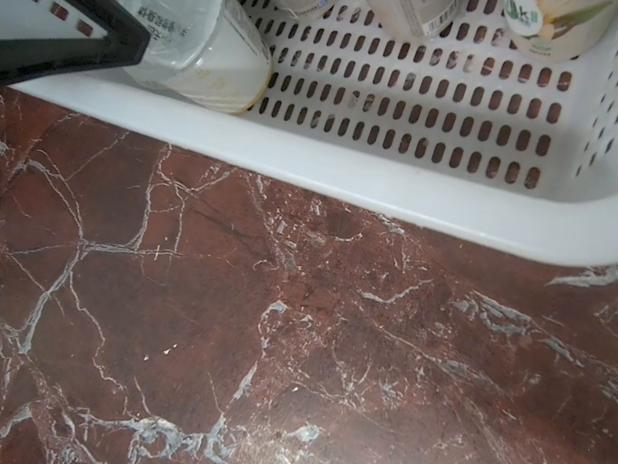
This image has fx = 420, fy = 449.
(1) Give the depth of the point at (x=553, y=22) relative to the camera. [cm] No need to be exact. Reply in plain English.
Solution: The camera sees the point at (x=553, y=22) at a depth of 16 cm.
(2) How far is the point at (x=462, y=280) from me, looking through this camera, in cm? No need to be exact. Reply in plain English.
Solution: Looking through the camera, the point at (x=462, y=280) is about 20 cm away.
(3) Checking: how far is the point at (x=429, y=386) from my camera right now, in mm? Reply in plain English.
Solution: The camera is separated from the point at (x=429, y=386) by 191 mm.
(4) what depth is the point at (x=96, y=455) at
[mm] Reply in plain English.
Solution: Looking through the camera, the point at (x=96, y=455) is about 273 mm away.
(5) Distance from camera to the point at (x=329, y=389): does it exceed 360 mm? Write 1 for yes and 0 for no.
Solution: 0
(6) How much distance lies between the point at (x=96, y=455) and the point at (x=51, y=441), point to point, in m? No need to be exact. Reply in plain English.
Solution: From the point at (x=96, y=455) to the point at (x=51, y=441) it is 0.04 m.
